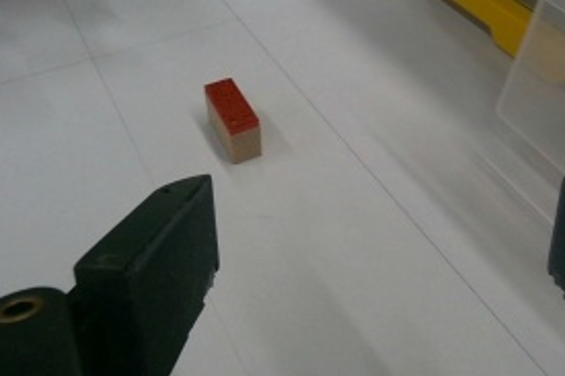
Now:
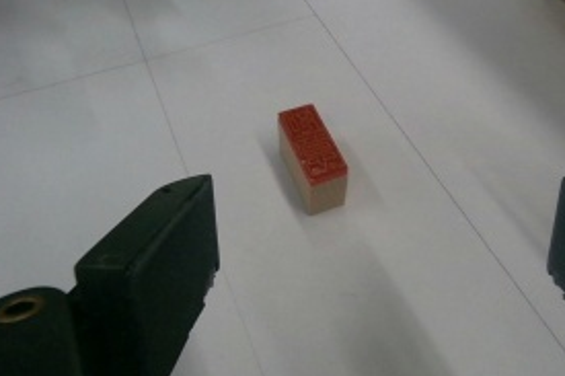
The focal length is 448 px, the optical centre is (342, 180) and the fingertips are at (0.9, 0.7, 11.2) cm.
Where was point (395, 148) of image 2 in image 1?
[303, 112]
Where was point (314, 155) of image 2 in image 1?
[232, 112]
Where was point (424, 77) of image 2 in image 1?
[326, 60]
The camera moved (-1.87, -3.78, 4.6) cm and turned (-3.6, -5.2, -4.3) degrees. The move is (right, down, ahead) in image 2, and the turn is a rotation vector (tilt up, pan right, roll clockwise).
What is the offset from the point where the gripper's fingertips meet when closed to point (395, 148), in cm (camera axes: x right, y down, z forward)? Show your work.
Same point in image 1: (303, 112)
Lens distortion: small
Without the rotation = (303, 112) rotated by (3.6, 5.2, 4.3) degrees = (350, 82)
Parallax in y = 82 − 148 = -66 px
Pixels from centre = 82 − 180 = -98 px
Depth = (focal length × move down − pixels from centre × move ahead) / parallax = (448 × (-3.78) − (-98) × 4.6) / (-66) = (-1693.44 − (-450.8)) / (-66) = -1242.64 / (-66) = 18.8 cm
Right of the camera = (x − centre x) × depth / focal length = (395 − 342) × 18.8 / 448 = 2.2 cm
Down from the camera = (y − centre y) × depth / focal length = (148 − 180) × 18.8 / 448 = -1.3 cm
Offset = (right, down, depth) − fingertips = (2.2, -1.3, 18.8) − (0.9, 0.7, 11.2) = (1.3, -2.0, 7.6) cm
If I closed now, would that point be between the fingertips? no
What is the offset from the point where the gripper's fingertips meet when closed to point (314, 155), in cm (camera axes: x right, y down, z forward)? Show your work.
Same point in image 1: (232, 112)
Lens distortion: small
Without the rotation = (232, 112) rotated by (3.6, 5.2, 4.3) degrees = (280, 78)
Parallax in y = 78 − 155 = -77 px
Pixels from centre = 78 − 180 = -102 px
Depth = (focal length × move down − pixels from centre × move ahead) / parallax = (448 × (-3.78) − (-102) × 4.6) / (-77) = (-1693.44 − (-469.2)) / (-77) = -1224.24 / (-77) = 15.9 cm
Right of the camera = (x − centre x) × depth / focal length = (314 − 342) × 15.9 / 448 = -1.0 cm
Down from the camera = (y − centre y) × depth / focal length = (155 − 180) × 15.9 / 448 = -0.9 cm
Offset = (right, down, depth) − fingertips = (-1.0, -0.9, 15.9) − (0.9, 0.7, 11.2) = (-1.9, -1.6, 4.7) cm
If I closed now, would that point be between the fingertips? no
